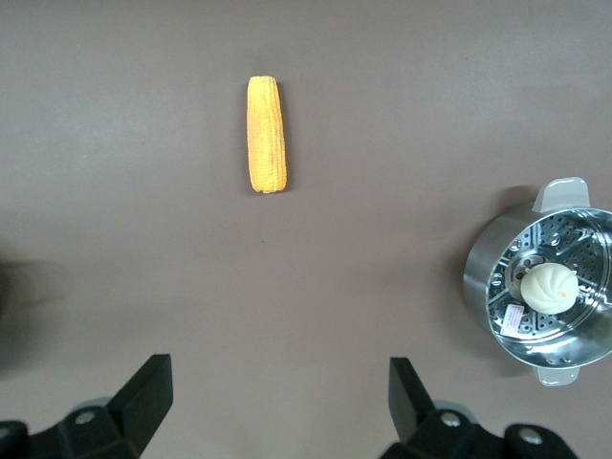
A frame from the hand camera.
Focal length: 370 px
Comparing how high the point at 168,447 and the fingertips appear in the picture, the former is lower.
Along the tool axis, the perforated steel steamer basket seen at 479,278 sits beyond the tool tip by 0.36 m.
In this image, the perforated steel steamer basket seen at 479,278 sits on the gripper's right.
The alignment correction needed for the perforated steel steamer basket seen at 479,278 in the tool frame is 0.26 m to the right and 0.05 m down.
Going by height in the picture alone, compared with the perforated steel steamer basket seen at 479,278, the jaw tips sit lower.
